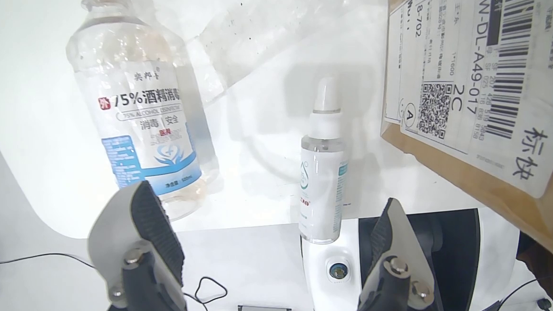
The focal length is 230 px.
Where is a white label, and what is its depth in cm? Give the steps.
Pixel: (134, 102)
Opposite edges: (102, 138), (184, 117)
Size in pixels = sqrt((184 - 102)**2 + (138 - 117)**2) = 85 px
Physical size ~ 5.8 cm
Distance from the camera = focal length * physical size / size in pixels = 230 * 5.8 / 85 = 15.7 cm
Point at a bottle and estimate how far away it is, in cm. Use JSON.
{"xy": [119, 58], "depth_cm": 13.6}
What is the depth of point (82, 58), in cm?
13.2
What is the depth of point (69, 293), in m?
1.266
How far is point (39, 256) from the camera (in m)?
1.172
